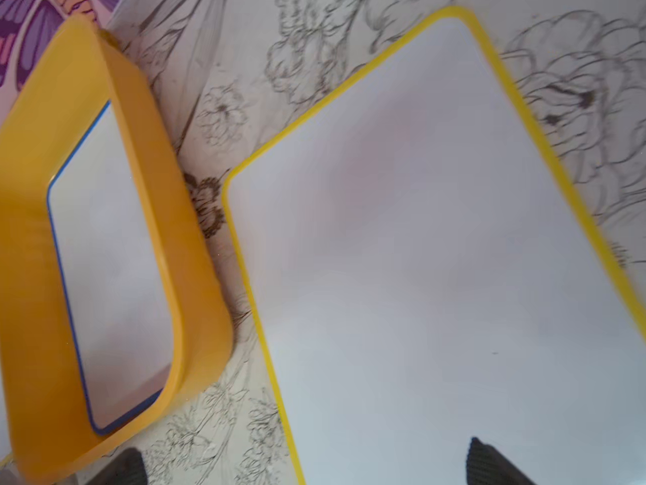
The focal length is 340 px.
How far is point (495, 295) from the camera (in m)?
0.187
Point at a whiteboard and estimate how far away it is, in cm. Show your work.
Pixel: (442, 313)
Edge pixels: (298, 460), (613, 286)
Span in the image = √((613 − 298)² + (460 − 286)²) = 360 px
Actual span ≈ 20.9 cm
Distance = focal length × actual span / span in the image = 340 × 20.9 / 360 = 19.7 cm
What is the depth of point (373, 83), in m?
0.234
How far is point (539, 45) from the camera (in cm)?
18.6
